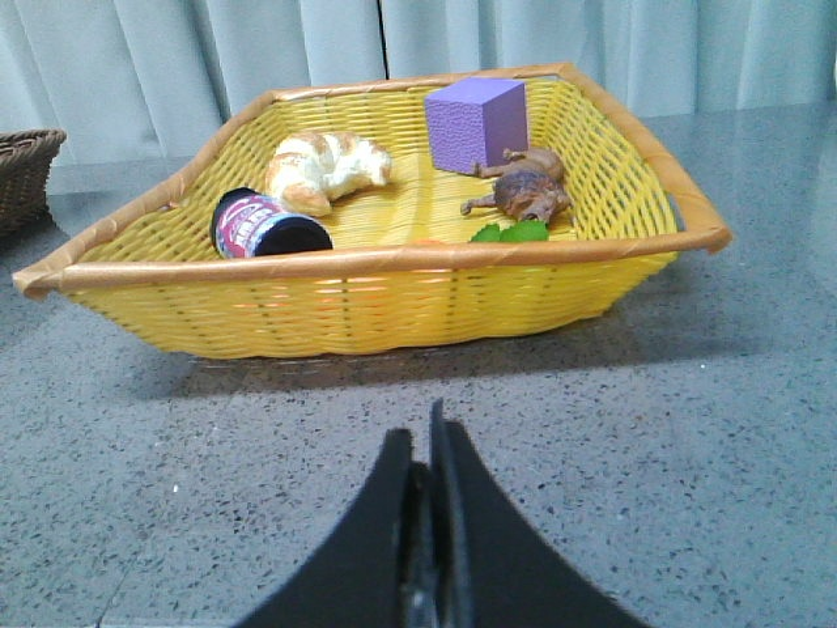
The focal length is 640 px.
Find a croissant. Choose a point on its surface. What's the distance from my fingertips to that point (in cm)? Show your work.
Where the fingertips would meet: at (430, 475), depth ≈ 11.7 cm
Croissant: at (315, 169), depth ≈ 48.1 cm
Ahead = object depth - fingertip depth = 48.1 - 11.7 = 36.4 cm
Right of the fingertips ≈ -7.7 cm
Down from the fingertips ≈ -12.8 cm
Straight-line distance = √(ahead² + right² + down²) = √(36.4² + (-7.7)² + (-12.8)²) = 39.3 cm
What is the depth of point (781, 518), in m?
0.20
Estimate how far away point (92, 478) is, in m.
0.26
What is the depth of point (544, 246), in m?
0.25
